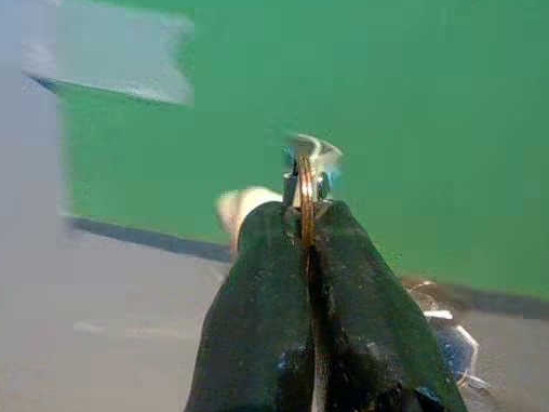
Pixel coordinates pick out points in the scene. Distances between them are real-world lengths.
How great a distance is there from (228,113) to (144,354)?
0.246 metres

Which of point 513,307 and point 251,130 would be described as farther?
point 513,307

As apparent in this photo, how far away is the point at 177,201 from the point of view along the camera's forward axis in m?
0.282

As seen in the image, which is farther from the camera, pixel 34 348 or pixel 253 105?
pixel 34 348

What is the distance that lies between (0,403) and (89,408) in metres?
0.087

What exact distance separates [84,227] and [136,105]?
10.3 centimetres

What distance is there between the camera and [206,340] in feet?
0.207

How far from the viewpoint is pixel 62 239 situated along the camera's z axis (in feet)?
0.991

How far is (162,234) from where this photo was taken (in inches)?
11.79

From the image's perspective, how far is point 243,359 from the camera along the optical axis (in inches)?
2.25

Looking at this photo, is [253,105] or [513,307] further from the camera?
[513,307]

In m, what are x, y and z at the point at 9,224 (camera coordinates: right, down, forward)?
(-0.182, 0.013, 0.294)

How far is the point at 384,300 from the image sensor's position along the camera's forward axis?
6.6 centimetres

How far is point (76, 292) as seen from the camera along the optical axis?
335 millimetres

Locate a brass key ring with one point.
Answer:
[305, 171]

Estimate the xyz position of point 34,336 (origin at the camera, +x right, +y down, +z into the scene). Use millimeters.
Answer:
(-204, 111, 368)

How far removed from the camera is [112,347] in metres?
0.378

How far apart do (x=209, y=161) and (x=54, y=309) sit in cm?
19.4
